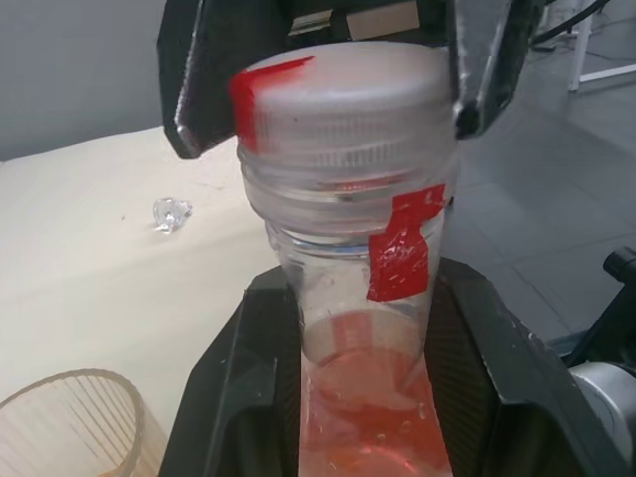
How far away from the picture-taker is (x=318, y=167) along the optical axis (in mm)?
59

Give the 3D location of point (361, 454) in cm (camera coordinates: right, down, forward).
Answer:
(1.0, 4.8, 9.7)

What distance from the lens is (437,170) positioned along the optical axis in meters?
0.064

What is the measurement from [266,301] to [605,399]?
367 millimetres

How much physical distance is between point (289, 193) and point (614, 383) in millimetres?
389

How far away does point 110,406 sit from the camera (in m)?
0.174

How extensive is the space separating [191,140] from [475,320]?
51mm

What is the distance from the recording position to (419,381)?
8.8 cm

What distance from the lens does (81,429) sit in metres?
0.177

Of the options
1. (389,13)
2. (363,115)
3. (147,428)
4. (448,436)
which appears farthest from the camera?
(147,428)

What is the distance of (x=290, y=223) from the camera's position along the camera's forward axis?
65mm

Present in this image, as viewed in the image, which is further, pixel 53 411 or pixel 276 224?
pixel 53 411

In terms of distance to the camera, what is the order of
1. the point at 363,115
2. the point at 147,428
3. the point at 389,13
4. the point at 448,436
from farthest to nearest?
the point at 147,428, the point at 389,13, the point at 448,436, the point at 363,115

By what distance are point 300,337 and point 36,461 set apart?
0.144 meters

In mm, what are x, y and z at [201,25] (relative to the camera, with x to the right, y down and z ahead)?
(-18, -33, 66)

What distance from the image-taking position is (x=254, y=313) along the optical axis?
0.072 m

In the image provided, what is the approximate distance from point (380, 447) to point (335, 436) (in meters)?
0.010

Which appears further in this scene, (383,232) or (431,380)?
(431,380)

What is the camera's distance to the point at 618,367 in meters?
0.359

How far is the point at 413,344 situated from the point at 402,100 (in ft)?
0.148

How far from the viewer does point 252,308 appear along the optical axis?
0.241 feet

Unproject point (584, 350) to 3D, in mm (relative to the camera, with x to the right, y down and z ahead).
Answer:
(429, 179, 688)
